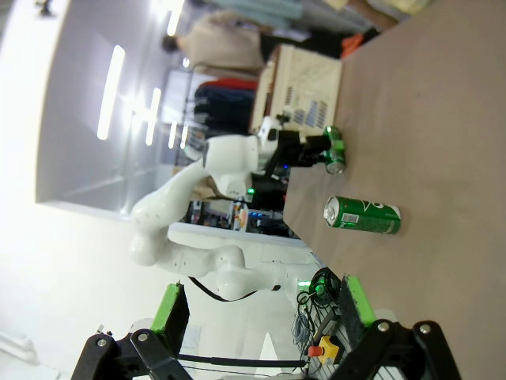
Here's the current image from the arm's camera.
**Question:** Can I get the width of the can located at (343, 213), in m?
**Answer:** 0.047

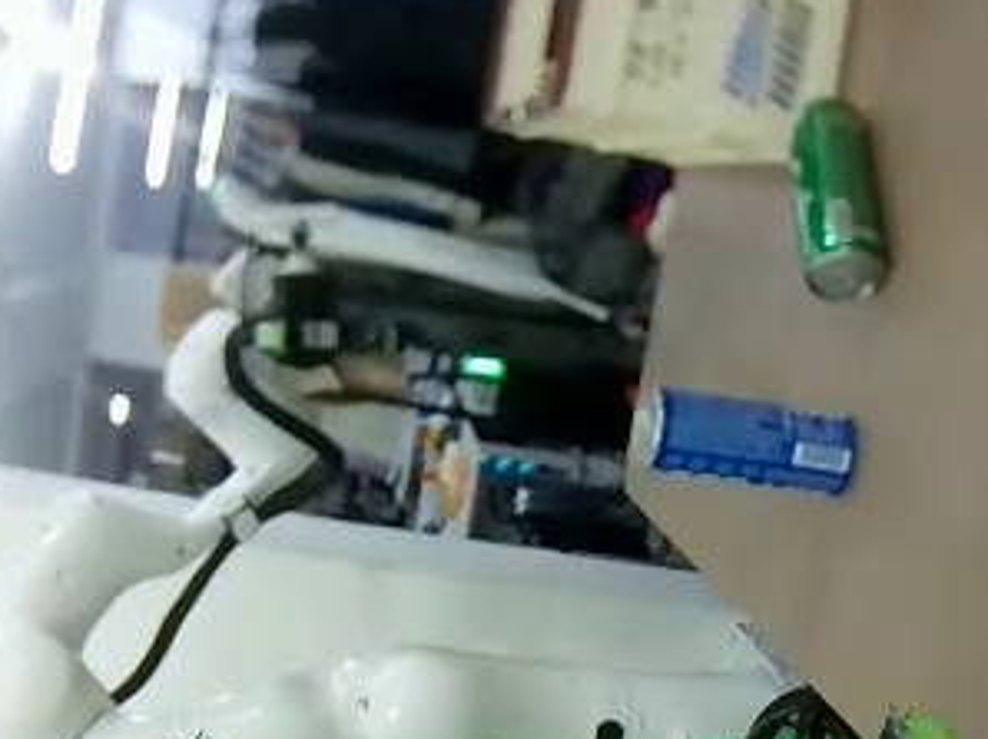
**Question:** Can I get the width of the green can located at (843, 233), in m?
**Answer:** 0.052

